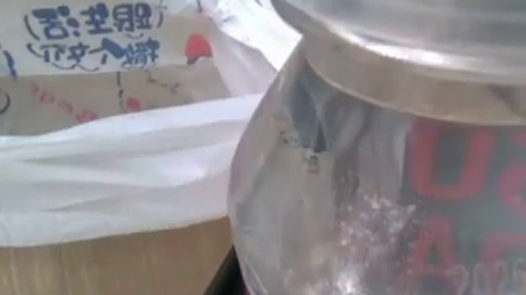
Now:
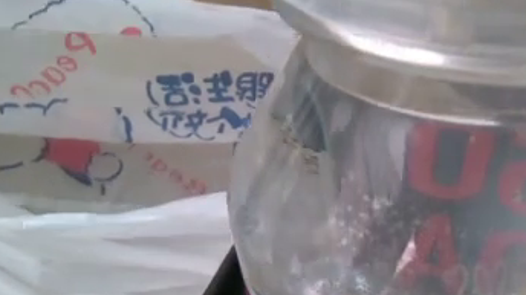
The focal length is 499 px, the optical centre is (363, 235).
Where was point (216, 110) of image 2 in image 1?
[97, 42]
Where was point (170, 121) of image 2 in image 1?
[52, 54]
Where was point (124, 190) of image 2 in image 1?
[16, 122]
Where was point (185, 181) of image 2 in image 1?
[76, 111]
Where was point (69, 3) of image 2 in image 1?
out of view
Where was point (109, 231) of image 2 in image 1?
[28, 153]
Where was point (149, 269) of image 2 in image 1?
[64, 185]
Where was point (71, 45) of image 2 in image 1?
out of view
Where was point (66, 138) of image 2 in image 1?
out of view
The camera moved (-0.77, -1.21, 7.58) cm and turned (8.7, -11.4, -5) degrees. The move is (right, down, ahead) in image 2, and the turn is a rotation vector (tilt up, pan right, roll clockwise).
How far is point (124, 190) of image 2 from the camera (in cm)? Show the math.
Same point in image 1: (16, 122)
Lens distortion: small
With the camera's turn undone = (16, 122) rotated by (-8.7, 11.4, 5) degrees = (159, 185)
Parallax in x = 159 − 124 = 35 px
Pixels from centre = 159 − 363 = -204 px
Depth = (focal length × move right − pixels from centre × move ahead) / parallax = (499 × (-0.77) − (-204) × 7.58) / 35 = (-384.23 − (-1546.32)) / 35 = 1162.09 / 35 = 33.2 cm
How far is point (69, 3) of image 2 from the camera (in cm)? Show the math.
Same point in image 1: out of view, so can't triangulate
Estimated depth ≈ 25.3 cm
